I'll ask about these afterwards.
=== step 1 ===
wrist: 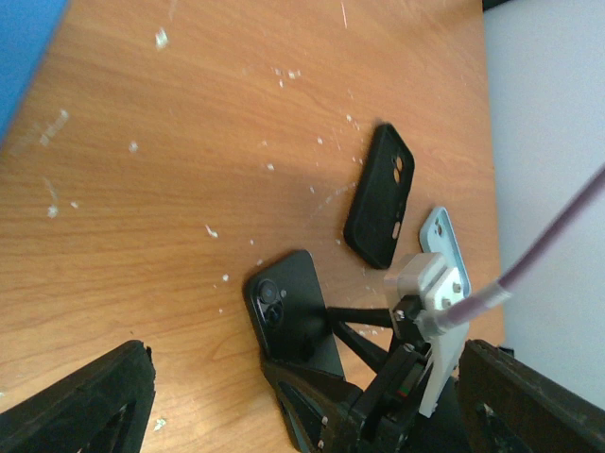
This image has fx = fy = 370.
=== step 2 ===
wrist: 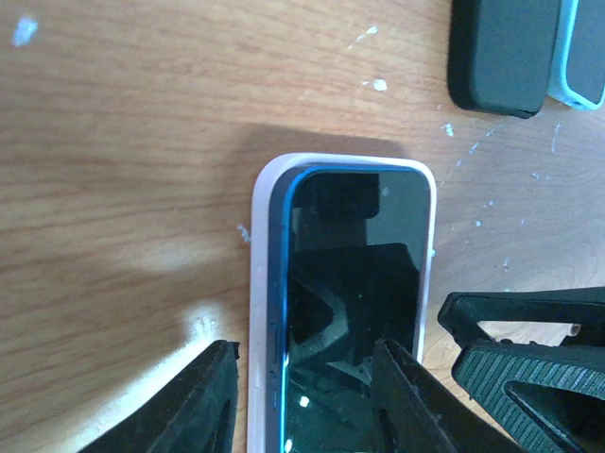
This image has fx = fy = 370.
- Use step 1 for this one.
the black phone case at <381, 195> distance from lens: 15.2 inches
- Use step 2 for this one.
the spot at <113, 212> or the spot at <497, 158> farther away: The spot at <497, 158>
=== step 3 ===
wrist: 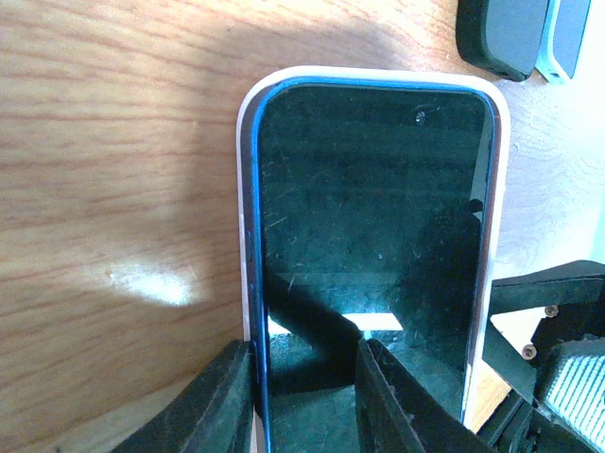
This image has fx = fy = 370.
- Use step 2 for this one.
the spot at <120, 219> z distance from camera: 3.4 inches
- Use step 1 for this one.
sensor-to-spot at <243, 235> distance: 10.1 inches
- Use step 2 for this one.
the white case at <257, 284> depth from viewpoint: 4.1 inches
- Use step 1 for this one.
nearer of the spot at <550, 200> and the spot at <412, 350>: The spot at <412, 350>
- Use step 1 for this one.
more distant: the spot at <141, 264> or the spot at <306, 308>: The spot at <306, 308>
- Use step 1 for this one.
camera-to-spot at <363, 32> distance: 15.4 inches
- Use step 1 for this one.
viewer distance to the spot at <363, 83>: 15.2 inches
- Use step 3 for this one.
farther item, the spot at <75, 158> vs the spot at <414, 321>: The spot at <414, 321>
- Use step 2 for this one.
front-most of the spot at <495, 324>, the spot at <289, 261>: The spot at <289, 261>
